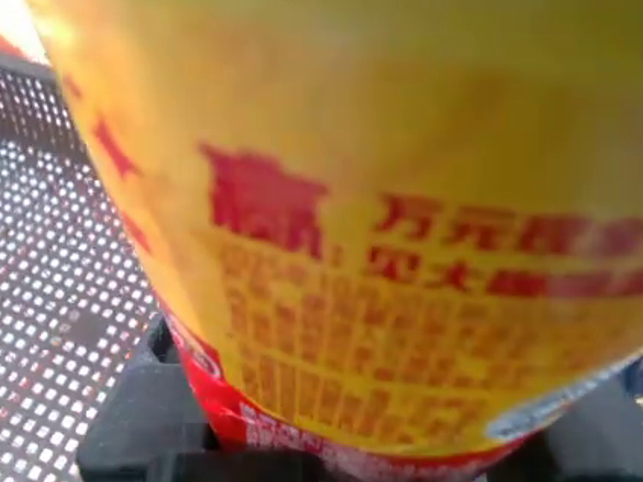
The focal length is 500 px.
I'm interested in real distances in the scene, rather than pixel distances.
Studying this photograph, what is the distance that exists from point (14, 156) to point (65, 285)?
0.154 m

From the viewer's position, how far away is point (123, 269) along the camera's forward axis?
1.241 feet

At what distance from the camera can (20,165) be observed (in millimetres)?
429

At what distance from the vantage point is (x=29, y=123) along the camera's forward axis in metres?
0.429

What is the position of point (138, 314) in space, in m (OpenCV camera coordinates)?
(-0.134, 0.054, 0.358)

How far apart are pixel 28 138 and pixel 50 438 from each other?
27.3 centimetres

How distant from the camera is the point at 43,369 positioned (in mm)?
330

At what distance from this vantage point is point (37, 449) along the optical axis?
0.302 m

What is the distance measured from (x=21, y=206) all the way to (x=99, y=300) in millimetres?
119

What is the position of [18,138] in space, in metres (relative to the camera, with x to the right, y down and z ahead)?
(-0.277, -0.094, 0.442)

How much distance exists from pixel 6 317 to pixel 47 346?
0.042 m

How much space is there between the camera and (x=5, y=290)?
1.177 feet

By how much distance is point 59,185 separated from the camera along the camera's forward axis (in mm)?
418

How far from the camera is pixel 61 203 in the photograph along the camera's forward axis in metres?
0.408

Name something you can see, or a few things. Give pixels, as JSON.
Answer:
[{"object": "can", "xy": [428, 266]}]
